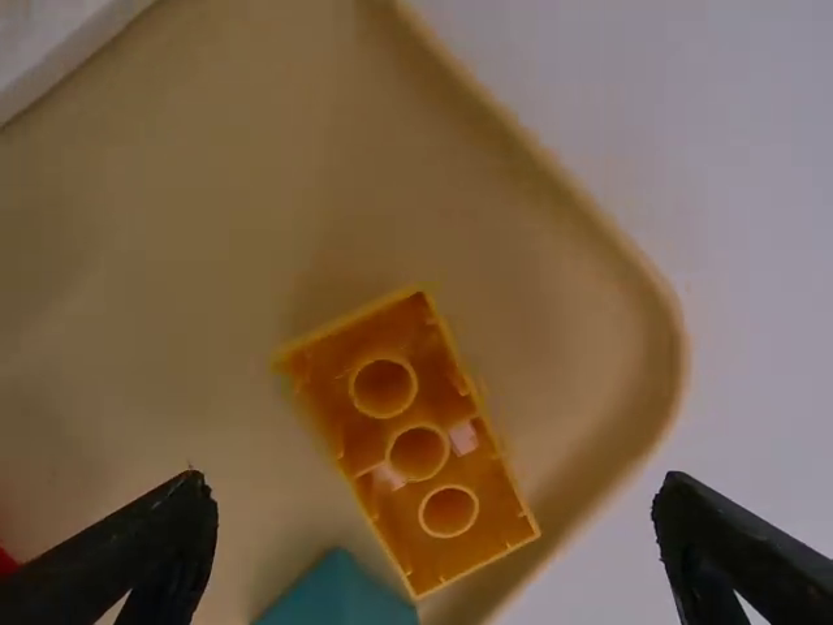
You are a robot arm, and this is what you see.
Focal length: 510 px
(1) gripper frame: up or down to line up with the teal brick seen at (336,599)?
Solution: Down
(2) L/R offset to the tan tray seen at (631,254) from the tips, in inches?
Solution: Right: 1.9 in
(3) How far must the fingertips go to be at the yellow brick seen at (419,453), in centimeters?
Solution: 1.2 cm
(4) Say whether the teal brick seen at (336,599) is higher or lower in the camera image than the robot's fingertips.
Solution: Lower
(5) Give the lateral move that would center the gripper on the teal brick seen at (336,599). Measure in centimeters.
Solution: Left: 2.2 cm
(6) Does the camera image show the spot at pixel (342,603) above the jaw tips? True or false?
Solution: False
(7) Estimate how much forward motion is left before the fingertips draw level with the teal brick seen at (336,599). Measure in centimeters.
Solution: 0.9 cm
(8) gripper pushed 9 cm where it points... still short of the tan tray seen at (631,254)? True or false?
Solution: False
